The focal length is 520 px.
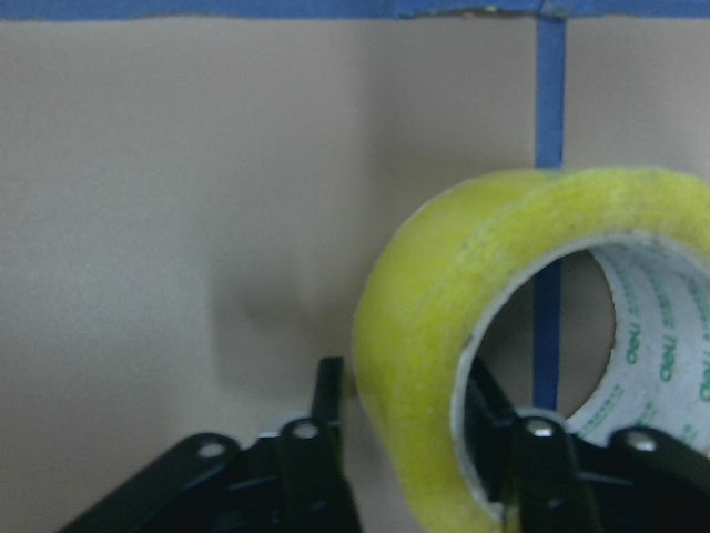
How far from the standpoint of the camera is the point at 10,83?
0.437ft

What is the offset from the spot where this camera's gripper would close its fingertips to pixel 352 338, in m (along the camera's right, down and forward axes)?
(-0.015, -0.016, 0.002)

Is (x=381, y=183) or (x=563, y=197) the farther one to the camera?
(x=381, y=183)

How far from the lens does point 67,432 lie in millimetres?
149

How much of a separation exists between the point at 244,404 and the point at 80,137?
0.290 feet

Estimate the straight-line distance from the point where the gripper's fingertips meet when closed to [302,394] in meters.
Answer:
0.03

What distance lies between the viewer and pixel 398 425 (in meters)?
0.12

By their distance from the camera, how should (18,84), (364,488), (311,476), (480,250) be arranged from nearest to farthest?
(311,476) < (480,250) < (18,84) < (364,488)

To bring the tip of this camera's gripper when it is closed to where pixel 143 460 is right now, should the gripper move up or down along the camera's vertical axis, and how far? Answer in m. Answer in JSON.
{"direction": "down", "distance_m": 0.020}

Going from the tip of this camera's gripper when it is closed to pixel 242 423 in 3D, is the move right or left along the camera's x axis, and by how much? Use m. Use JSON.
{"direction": "left", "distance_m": 0.049}

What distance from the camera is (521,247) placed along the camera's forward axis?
114 mm

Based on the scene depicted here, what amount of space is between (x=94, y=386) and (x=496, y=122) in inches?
5.62

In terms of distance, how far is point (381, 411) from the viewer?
0.13 m

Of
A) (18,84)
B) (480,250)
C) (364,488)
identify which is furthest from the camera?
(364,488)

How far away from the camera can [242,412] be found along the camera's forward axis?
0.16m

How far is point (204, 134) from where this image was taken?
0.474 ft

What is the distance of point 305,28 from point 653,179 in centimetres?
9.9

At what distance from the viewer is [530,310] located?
0.17 metres

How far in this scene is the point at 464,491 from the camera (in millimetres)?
120

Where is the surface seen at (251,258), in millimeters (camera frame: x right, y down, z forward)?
(-33, -2, 152)

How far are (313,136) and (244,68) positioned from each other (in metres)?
0.03

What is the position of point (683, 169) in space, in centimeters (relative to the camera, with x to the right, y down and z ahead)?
(10.9, -3.2, 17.6)

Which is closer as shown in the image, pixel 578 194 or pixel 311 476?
pixel 311 476

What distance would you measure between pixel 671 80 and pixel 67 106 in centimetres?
18.4

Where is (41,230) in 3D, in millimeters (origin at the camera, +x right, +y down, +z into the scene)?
(-87, -9, 140)

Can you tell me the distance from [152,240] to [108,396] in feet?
0.16

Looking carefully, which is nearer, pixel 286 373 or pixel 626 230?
pixel 626 230
